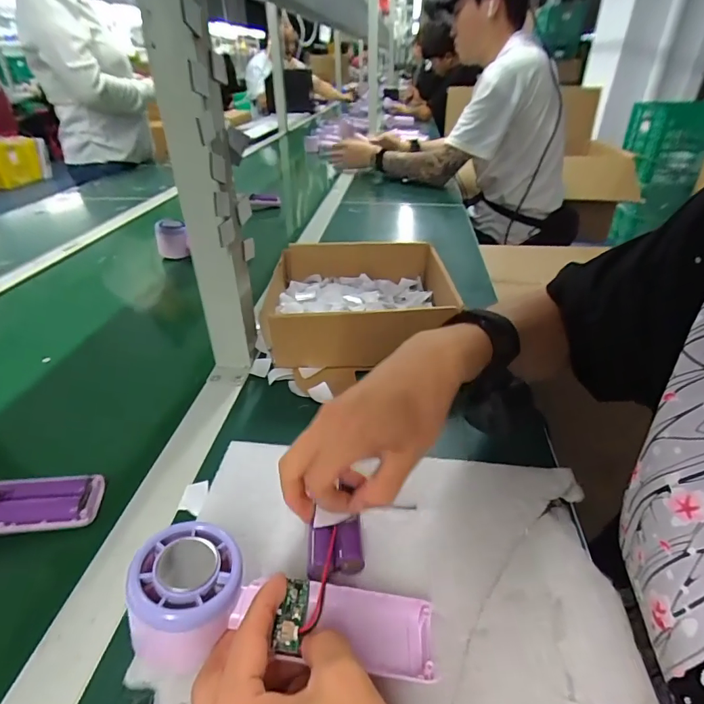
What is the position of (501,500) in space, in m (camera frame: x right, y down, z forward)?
(0.114, 0.113, 0.337)

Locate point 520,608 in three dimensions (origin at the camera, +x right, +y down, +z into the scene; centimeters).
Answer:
(10.2, 15.5, 26.7)

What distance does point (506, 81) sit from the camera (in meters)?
1.137

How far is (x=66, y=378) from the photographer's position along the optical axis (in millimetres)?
569

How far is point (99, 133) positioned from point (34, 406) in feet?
3.532

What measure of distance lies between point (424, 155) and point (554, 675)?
3.859 feet

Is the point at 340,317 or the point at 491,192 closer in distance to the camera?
the point at 340,317

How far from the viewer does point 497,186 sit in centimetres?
127.4

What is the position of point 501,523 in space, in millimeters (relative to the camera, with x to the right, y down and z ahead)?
(108, 124, 319)

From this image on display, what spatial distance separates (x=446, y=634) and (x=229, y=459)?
206mm

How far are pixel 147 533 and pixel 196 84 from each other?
1.094 ft

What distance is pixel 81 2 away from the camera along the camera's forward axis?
3.758 ft

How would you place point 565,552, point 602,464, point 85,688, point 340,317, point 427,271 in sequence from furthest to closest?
point 602,464
point 427,271
point 340,317
point 565,552
point 85,688

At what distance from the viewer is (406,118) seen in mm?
2208

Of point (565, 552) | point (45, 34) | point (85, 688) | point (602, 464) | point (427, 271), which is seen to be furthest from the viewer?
point (45, 34)

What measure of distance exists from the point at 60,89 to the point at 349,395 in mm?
1443

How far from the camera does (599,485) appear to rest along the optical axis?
30.45 inches

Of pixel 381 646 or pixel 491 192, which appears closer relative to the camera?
pixel 381 646

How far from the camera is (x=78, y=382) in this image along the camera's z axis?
57.9cm

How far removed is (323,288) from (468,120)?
0.825 meters

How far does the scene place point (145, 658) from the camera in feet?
0.788

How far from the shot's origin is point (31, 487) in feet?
1.091
